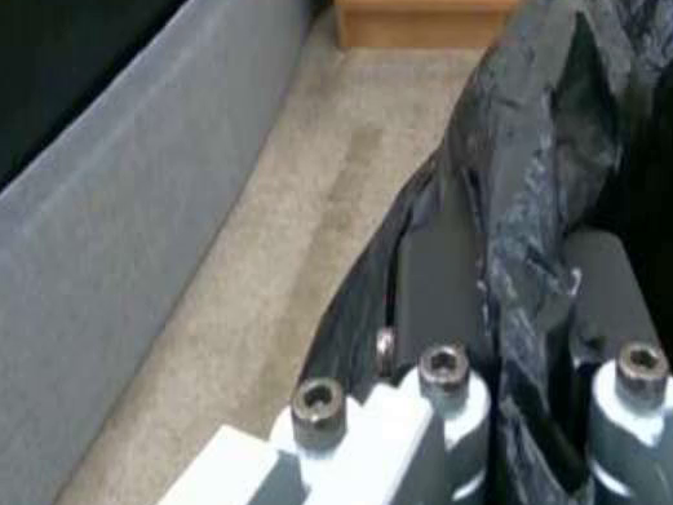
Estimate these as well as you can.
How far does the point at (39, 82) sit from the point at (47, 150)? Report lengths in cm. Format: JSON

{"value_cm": 4.4}

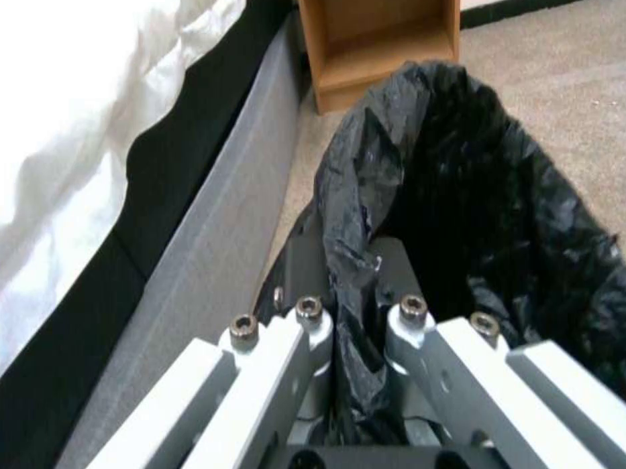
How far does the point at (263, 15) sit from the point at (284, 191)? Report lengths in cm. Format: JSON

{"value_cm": 35.5}

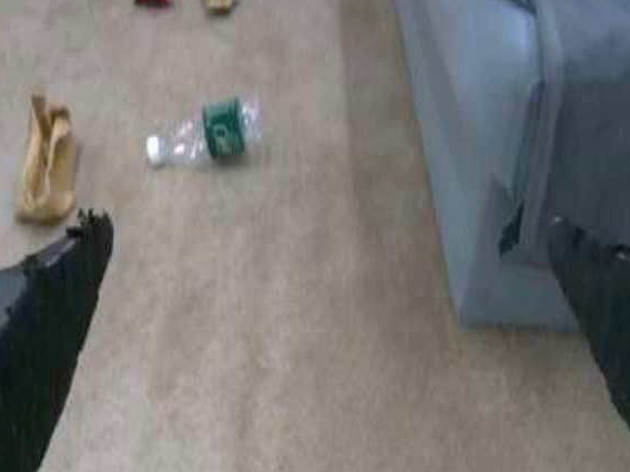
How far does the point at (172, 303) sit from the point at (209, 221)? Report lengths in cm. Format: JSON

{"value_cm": 12.0}

